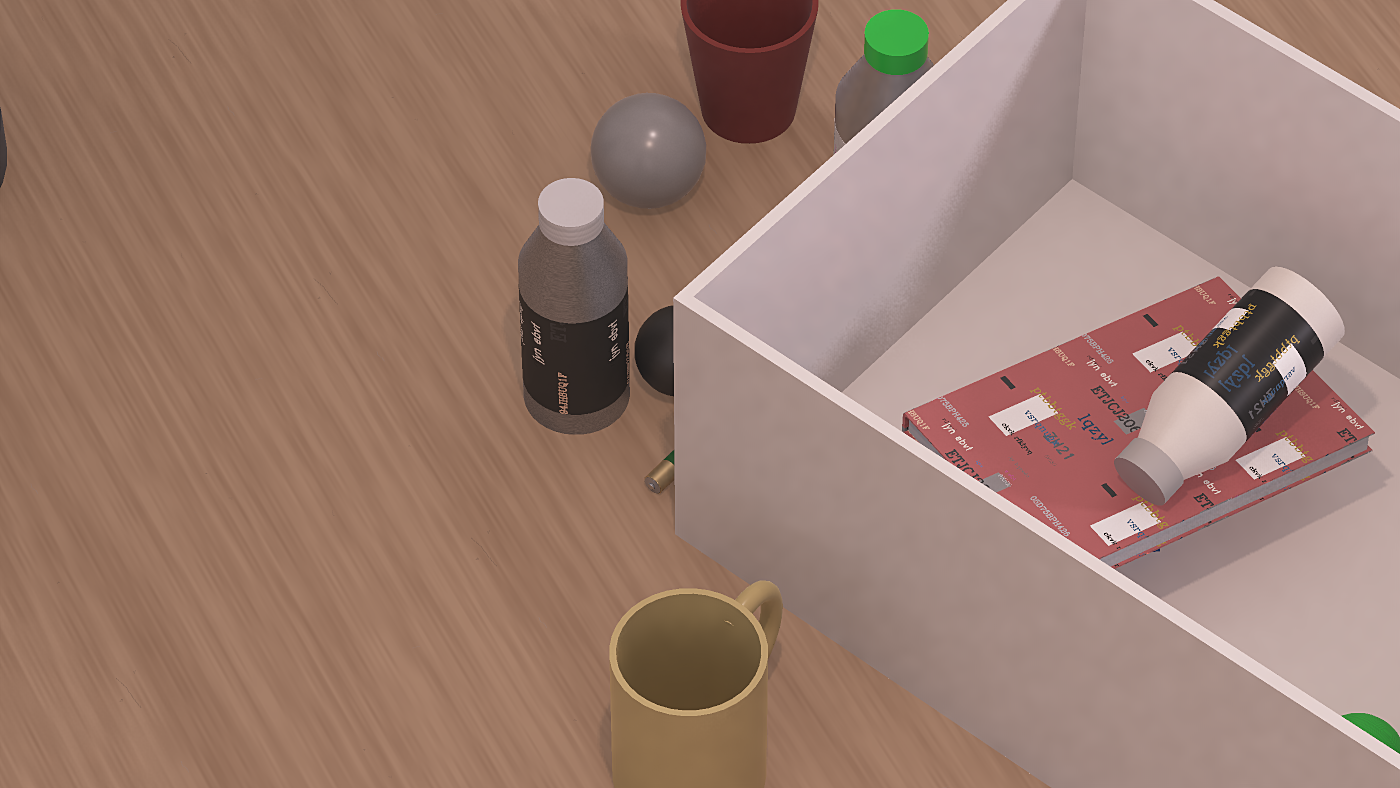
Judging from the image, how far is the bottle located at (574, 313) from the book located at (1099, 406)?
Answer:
about 0.8 feet
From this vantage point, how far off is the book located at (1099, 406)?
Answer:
about 7.8 feet
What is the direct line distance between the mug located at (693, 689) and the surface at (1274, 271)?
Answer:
about 1.1 feet
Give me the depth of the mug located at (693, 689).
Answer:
about 7.6 feet
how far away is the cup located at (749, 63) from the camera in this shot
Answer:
about 8.2 feet
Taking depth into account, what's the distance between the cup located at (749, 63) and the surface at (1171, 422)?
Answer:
about 1.0 feet
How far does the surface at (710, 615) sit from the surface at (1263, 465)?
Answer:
about 0.9 feet
